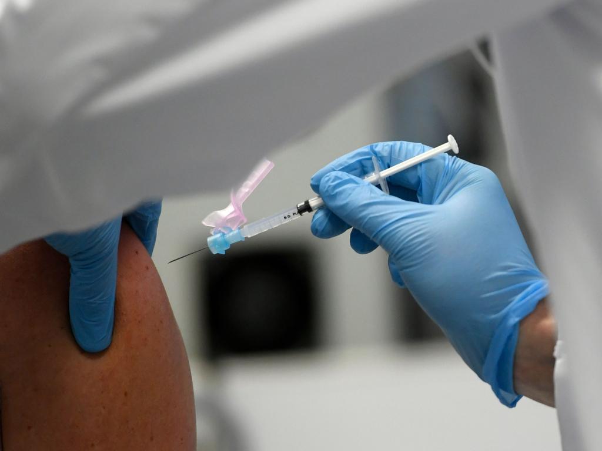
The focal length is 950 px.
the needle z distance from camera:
48 cm
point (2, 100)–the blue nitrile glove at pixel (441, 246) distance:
20 cm
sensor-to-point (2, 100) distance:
29 cm
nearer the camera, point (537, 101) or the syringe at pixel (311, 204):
Point (537, 101)
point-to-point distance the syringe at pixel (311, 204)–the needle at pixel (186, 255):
7 cm
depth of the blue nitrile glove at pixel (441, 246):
41 cm
